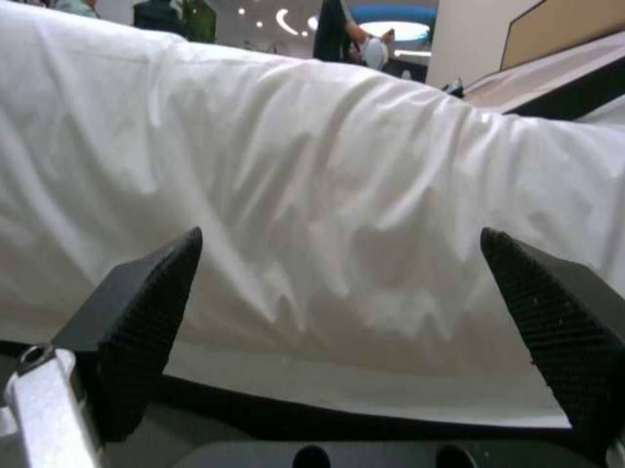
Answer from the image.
depth check: the spot at pixel (463, 201) beyond the spot at pixel (607, 83)? (Y/N) N
For this image, is the spot at pixel (379, 314) less than 0.1 meters away from the camera? (Y/N) N
What is the distance between the camera and the spot at pixel (433, 280)? 0.255 meters
Please report the distance between the lens and the spot at pixel (359, 80). 0.280 meters
Depth estimate for the spot at pixel (2, 146), please. 0.279 meters
